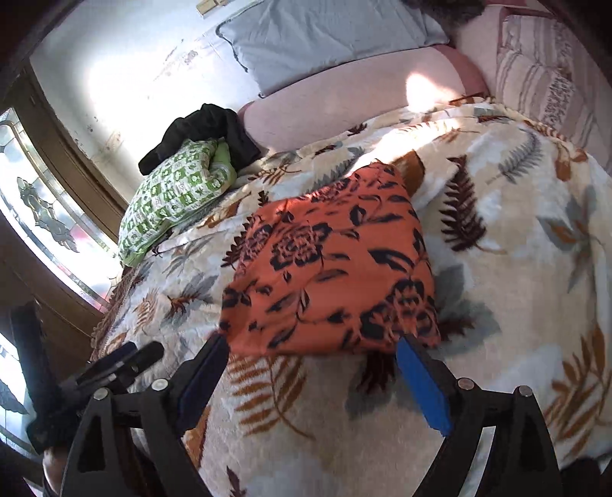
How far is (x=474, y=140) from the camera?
11.85 inches

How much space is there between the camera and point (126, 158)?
85.5 cm

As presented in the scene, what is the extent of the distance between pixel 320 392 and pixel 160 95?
1147 mm

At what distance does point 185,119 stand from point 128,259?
0.50 meters

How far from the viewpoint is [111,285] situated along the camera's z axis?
2.873 ft

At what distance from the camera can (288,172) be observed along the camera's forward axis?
52.3 centimetres

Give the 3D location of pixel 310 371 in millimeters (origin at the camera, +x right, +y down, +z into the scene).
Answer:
(0, 100, 216)

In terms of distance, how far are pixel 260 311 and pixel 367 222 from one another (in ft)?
0.48

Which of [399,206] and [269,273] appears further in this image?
[269,273]

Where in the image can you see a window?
(38, 222)

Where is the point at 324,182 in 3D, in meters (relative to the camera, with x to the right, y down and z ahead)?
(0.027, -0.168, 0.429)

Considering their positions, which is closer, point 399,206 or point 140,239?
point 399,206

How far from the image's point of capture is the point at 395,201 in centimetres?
24.7

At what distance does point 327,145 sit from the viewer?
52.6cm

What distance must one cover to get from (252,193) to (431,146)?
423mm

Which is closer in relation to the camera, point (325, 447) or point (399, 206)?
point (325, 447)

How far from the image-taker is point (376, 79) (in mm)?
429

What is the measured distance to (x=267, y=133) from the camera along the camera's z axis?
554 mm
